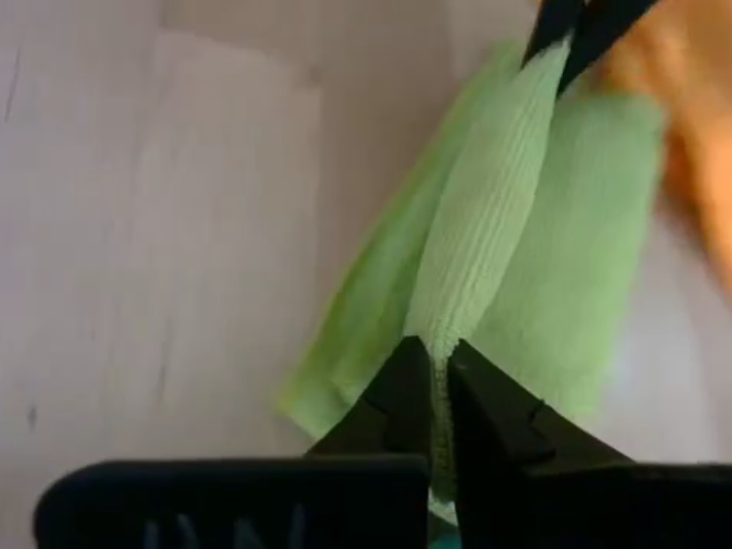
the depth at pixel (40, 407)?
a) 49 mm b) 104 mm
b

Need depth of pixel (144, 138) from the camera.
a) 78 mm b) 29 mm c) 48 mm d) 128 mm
d

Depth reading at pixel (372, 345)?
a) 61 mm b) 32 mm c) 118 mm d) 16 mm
c

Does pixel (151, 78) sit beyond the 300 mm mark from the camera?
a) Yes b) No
b

